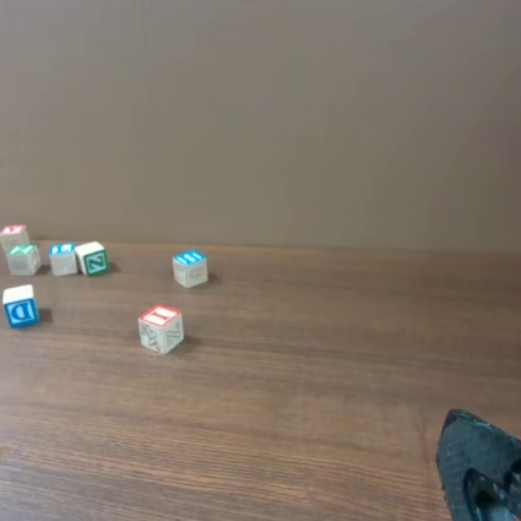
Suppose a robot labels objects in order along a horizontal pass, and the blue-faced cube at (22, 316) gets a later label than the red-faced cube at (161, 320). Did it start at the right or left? right
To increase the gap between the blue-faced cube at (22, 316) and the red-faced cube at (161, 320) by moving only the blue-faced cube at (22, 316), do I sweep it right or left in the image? left
